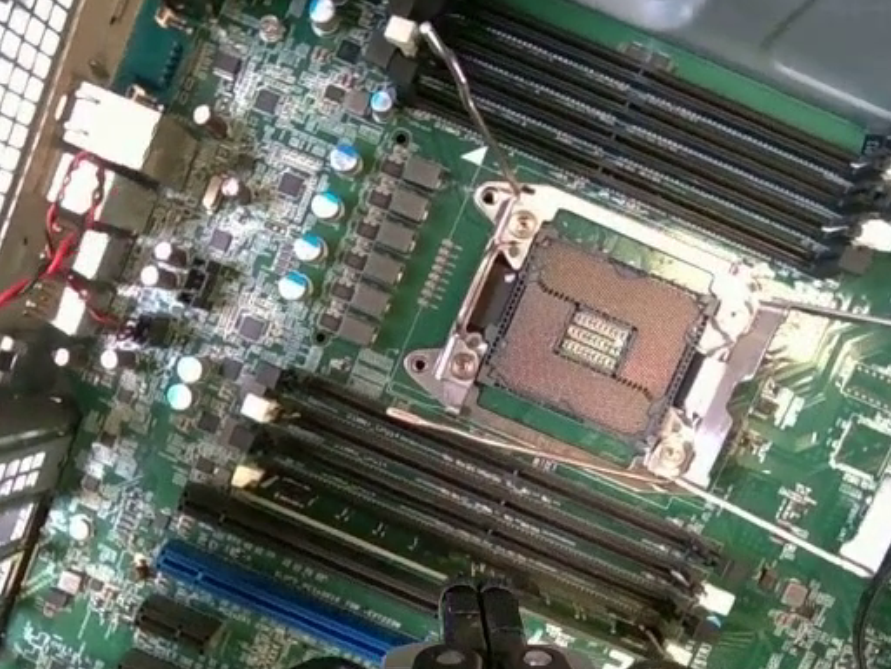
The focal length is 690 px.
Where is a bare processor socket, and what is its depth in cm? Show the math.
Position in the image: (596, 337)
Edge pixels: (511, 305), (682, 374)
Apparent span = √((682 − 511)² + (374 − 305)²) = 184 px
Real span ≈ 5.7 cm
Distance = focal length × real span / apparent span = 690 × 5.7 / 184 = 21.4 cm
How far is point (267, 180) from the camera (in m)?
0.21
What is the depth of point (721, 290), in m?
0.21
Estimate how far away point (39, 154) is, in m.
0.18
